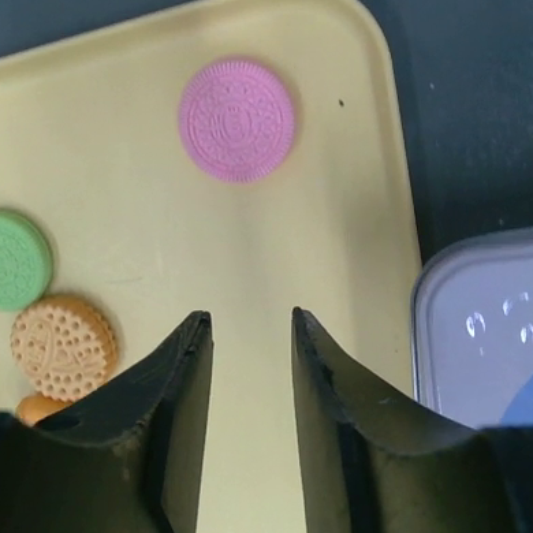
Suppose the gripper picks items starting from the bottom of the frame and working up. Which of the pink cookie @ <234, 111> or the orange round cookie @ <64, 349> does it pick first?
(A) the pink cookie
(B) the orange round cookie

(B) the orange round cookie

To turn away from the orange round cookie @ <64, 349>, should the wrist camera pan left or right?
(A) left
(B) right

(B) right

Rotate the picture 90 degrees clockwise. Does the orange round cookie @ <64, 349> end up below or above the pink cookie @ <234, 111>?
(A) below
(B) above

(B) above

